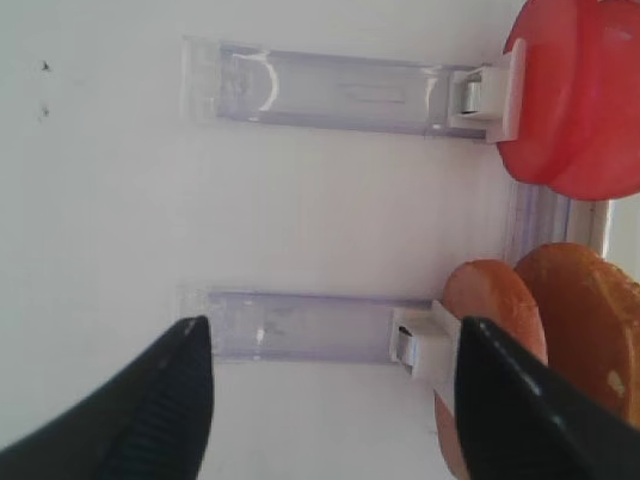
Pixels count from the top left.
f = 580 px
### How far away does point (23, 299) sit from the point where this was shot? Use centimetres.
27.8

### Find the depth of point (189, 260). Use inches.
11.1

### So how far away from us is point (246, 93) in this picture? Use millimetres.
271

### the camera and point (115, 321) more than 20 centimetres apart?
yep

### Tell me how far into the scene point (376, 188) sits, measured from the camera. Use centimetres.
28.3

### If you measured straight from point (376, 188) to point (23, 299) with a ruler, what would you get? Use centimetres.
17.3

